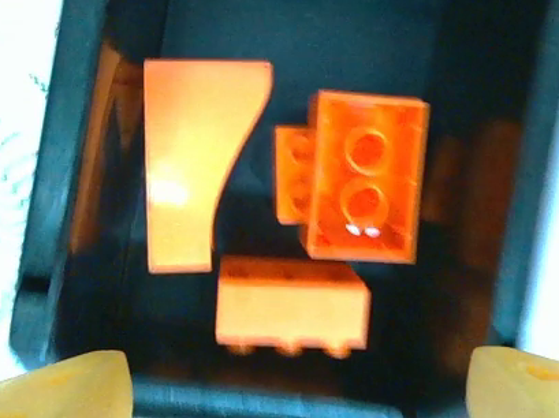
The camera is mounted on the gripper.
Q1. whats the distance gripper tips -> the black bin near x=78, y=137
A1. 7.0 centimetres

